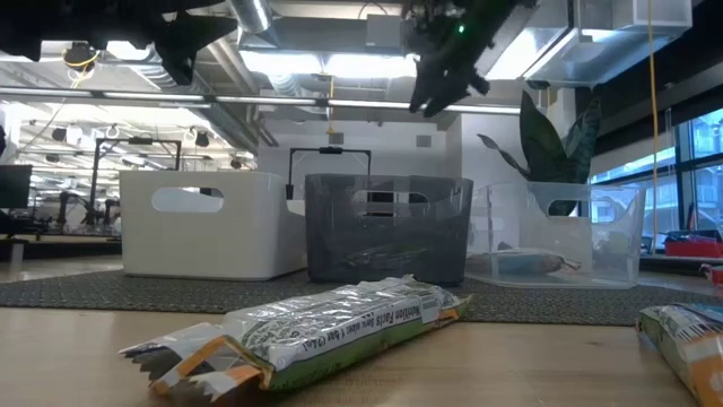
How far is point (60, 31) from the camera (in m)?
0.358
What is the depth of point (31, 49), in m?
0.370
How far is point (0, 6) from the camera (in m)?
0.343
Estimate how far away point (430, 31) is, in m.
0.546
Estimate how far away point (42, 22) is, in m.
0.350
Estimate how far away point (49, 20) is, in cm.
34.9
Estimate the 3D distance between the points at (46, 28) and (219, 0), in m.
0.172
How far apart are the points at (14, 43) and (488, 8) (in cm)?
53.4
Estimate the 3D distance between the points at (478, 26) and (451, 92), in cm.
10.4
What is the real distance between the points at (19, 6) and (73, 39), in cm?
4.4
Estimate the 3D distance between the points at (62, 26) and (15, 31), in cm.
4.5
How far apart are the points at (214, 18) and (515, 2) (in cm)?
38.7
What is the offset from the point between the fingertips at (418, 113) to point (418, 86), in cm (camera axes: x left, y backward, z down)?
0.6, 3.8, -3.2
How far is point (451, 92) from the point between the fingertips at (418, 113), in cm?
6.0
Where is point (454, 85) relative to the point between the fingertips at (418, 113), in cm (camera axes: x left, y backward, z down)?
-5.5, 1.5, -4.1
